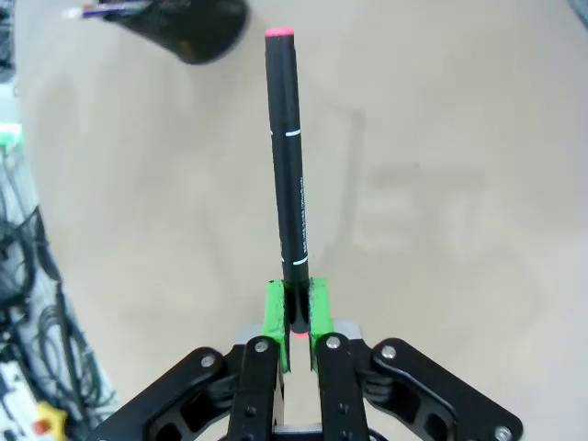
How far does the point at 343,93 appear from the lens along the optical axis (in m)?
0.22

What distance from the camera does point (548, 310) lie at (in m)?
0.19

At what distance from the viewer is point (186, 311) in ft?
0.90

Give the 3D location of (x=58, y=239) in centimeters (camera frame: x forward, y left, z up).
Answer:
(32.6, 28.0, -1.4)

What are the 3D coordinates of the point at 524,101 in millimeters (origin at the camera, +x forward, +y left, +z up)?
(186, -164, 90)

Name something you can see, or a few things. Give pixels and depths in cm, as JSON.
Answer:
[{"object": "pen", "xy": [286, 166], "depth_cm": 11.2}, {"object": "holder", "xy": [189, 28], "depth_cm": 20.2}]

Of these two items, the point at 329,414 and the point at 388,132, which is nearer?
the point at 329,414

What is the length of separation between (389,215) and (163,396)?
18.4cm

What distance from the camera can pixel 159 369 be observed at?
0.29 m

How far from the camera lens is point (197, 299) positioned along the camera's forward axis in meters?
0.27

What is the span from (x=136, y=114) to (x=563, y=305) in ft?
1.31

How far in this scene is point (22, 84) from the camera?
1.134ft

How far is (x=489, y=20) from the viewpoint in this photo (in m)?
0.18

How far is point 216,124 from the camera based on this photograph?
25.4 cm

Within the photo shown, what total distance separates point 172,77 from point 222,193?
0.12 metres

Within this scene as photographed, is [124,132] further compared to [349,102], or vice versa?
[124,132]

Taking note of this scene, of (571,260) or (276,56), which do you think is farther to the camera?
(571,260)

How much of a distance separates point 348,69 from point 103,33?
0.932 feet
